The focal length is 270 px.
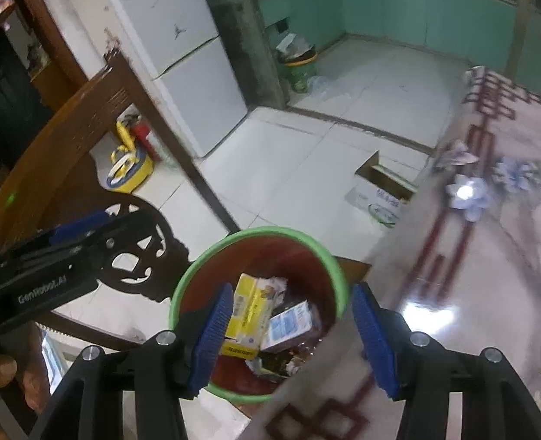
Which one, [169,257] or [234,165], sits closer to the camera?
[169,257]

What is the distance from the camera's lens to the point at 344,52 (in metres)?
1.96

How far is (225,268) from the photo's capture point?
425 millimetres

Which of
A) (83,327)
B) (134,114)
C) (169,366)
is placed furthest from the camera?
(134,114)

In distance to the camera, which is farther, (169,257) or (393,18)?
(393,18)

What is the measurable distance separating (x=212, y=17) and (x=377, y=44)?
1.63 m

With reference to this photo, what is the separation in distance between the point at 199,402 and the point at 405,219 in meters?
1.02

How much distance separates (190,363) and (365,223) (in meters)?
1.09

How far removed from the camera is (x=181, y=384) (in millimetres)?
64

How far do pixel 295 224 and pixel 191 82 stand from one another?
950 mm

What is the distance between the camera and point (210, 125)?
1526 millimetres

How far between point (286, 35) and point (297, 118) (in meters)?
0.71

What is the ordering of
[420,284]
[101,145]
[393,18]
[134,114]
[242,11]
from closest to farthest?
1. [420,284]
2. [242,11]
3. [134,114]
4. [393,18]
5. [101,145]

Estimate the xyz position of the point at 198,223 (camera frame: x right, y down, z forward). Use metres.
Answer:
(-0.368, 0.016, 1.333)

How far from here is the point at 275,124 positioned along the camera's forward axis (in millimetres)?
1585

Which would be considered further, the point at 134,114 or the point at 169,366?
the point at 134,114

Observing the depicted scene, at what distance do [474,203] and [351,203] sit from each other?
0.92 meters

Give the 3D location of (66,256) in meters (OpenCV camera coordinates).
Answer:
(-0.091, 0.016, 0.091)

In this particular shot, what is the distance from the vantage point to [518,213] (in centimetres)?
20.9

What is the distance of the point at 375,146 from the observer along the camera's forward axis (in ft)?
4.20

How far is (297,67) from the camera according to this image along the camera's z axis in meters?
1.54

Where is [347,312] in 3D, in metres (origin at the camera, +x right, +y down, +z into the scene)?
(0.072, 0.089, 0.237)

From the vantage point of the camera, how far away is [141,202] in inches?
16.51
